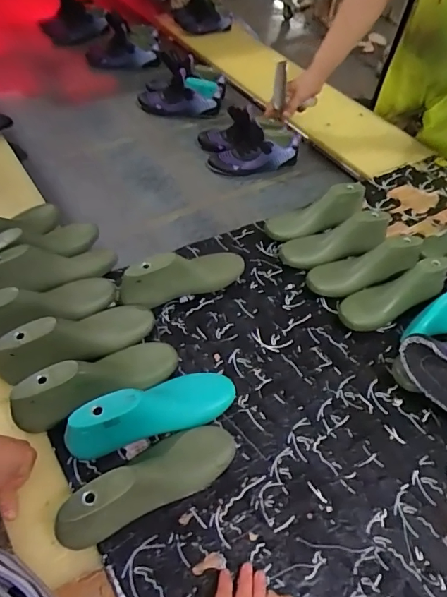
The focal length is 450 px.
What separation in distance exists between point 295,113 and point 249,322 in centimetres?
68.2

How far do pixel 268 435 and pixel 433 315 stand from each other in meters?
0.353

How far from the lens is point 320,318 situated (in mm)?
822

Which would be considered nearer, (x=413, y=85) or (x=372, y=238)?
(x=372, y=238)

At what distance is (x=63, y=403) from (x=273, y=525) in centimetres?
31.6

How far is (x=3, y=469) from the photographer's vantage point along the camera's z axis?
22.87 inches

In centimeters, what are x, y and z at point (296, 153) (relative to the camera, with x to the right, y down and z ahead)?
(19.2, -38.1, 119.5)

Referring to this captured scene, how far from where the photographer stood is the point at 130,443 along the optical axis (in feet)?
2.057

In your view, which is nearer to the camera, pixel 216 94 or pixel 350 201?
pixel 350 201

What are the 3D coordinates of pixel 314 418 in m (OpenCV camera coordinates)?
(0.138, 0.182, 0.691)

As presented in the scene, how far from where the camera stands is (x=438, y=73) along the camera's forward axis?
112.6cm

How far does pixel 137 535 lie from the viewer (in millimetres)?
562

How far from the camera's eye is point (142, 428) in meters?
0.616

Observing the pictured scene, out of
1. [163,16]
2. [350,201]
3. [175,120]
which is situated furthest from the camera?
[163,16]

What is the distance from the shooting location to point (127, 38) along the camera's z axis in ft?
4.899

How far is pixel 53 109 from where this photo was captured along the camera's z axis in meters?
1.276

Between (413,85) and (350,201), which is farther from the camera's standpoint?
(413,85)

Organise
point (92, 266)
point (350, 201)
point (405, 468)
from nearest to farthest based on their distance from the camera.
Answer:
point (405, 468)
point (92, 266)
point (350, 201)

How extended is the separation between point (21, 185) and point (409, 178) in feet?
3.040

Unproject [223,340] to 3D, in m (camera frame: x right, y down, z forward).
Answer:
(-0.001, 0.071, 0.771)

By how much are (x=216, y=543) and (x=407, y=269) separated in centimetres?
57.2

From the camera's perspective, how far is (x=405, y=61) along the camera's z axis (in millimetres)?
1169

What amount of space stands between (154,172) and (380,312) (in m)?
0.678
